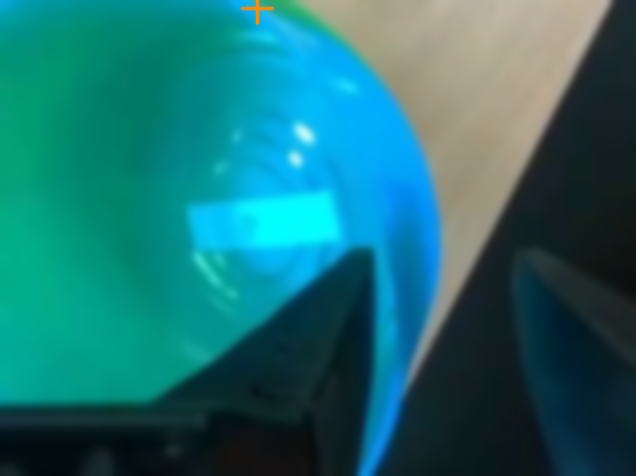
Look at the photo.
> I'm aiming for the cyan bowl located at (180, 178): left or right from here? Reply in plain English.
To grasp the cyan bowl located at (180, 178), the jaws have to slide left.
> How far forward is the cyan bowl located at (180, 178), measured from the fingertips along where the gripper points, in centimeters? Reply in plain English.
To be level with the cyan bowl located at (180, 178), the gripper must still advance 6.5 cm.
